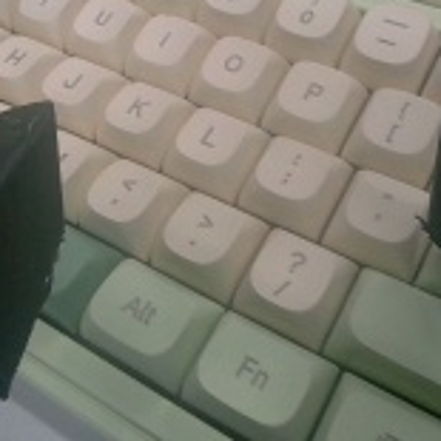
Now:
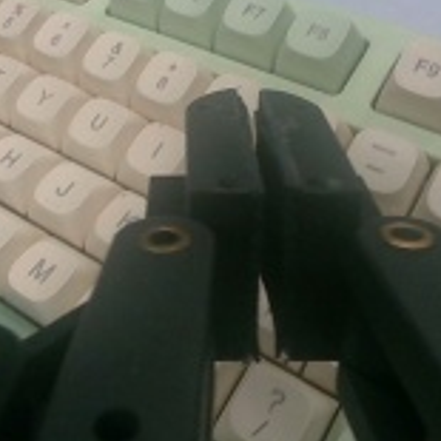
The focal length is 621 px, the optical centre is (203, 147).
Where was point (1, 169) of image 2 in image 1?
[7, 67]
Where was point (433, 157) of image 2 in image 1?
out of view
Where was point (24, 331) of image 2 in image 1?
hidden
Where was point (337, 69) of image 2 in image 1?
out of view
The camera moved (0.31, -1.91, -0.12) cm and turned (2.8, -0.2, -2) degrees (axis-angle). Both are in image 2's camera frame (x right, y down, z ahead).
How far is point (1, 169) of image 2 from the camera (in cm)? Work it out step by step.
Match in image 1: (7, 67)
Lens distortion: small
Without the rotation = (7, 67) rotated by (-2.8, 0.2, 2) degrees = (13, 91)
Disparity in y = 91 - 169 = -78 px
Pixels from centre = 91 - 147 = -56 px
Depth = (focal length * move down - pixels from centre * move ahead) / disparity = (621 * (-1.91) - (-56) * (-0.12)) / (-78) = (-1186.11 - 6.72) / (-78) = -1192.83 / (-78) = 15.3 cm
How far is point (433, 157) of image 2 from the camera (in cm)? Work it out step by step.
Match in image 1: out of view, so can't triangulate
Estimated depth: about 13.8 cm
